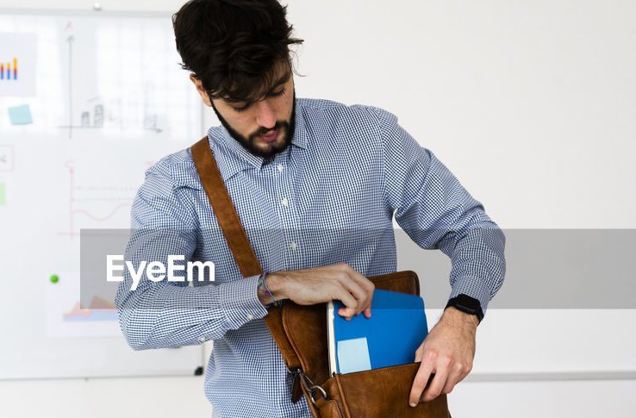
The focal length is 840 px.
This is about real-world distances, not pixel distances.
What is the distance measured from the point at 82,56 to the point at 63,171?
0.38 metres

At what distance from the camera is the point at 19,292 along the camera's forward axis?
2.63m

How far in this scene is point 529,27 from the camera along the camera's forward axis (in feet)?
10.0

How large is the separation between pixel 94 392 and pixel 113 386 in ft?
0.21

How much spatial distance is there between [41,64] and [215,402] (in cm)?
156

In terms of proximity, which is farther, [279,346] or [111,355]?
[111,355]

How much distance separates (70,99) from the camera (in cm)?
270

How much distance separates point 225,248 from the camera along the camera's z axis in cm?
157

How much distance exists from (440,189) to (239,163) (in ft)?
1.30

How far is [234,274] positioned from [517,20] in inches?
73.5

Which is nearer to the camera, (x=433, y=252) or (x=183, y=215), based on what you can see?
(x=183, y=215)

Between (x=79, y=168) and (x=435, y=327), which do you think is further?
(x=79, y=168)

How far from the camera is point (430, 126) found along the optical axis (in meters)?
2.97

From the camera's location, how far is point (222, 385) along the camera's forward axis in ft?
5.11

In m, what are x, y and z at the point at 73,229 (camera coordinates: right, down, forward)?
(-0.80, 0.07, 2.67)

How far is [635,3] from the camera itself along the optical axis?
3125mm

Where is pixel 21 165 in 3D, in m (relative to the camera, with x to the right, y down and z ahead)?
(-0.96, -0.14, 2.65)

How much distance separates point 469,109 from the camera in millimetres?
2999

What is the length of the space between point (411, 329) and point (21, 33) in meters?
1.81

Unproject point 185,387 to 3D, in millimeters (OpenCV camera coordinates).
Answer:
(-443, 598, 2745)

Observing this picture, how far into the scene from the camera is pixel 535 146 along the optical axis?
120 inches
